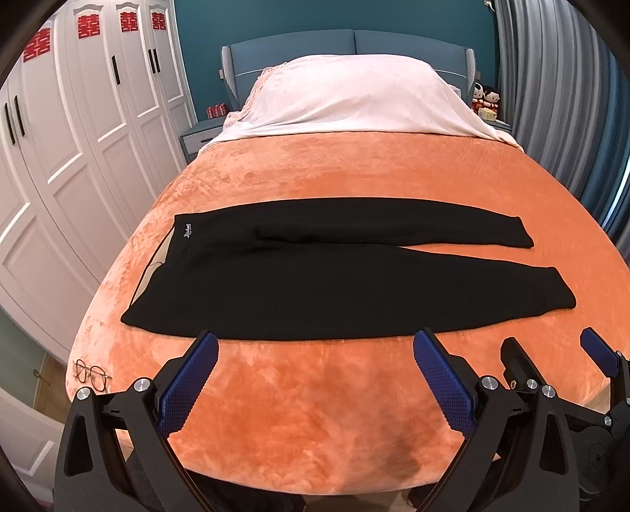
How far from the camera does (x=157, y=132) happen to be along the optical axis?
4.168ft

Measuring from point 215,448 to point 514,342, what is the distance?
0.34 m

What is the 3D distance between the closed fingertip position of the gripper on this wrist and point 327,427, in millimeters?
200

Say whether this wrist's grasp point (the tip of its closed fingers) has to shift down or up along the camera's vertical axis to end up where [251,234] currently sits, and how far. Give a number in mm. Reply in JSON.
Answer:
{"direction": "up", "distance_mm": 92}

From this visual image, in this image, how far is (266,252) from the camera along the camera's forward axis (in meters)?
0.44

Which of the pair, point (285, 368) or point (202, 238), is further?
point (202, 238)

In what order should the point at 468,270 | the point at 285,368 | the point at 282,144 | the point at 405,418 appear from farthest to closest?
1. the point at 282,144
2. the point at 468,270
3. the point at 285,368
4. the point at 405,418

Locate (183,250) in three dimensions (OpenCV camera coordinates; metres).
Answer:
(-0.292, -0.031, 0.478)

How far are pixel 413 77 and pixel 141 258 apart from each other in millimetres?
1318

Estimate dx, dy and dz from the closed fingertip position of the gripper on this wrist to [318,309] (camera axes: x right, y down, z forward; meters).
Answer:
(0.003, 0.032, 0.227)

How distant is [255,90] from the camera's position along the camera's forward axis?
46.81 inches

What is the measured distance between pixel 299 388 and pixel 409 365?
0.15 meters

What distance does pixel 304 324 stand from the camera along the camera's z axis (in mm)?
344

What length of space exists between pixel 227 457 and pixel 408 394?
24.6 cm

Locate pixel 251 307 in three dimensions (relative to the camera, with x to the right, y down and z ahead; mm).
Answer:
(-101, 67, 368)

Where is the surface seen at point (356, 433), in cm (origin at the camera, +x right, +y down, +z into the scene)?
(4.8, 20.3, 23.9)

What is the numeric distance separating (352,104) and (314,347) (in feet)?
3.47

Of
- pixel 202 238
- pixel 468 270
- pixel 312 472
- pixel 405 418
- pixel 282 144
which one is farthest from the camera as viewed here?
pixel 282 144

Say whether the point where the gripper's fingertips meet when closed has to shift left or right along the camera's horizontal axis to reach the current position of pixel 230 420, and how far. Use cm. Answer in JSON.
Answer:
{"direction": "left", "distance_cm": 11.1}

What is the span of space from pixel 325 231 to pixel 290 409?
0.31 metres

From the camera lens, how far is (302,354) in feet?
1.04

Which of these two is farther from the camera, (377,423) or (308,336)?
(308,336)

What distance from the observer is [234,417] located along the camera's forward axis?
0.848 feet

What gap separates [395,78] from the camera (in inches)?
33.72

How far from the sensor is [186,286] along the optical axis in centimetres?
39.9

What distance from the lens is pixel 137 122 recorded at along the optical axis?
1038 millimetres

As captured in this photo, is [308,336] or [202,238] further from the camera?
[202,238]
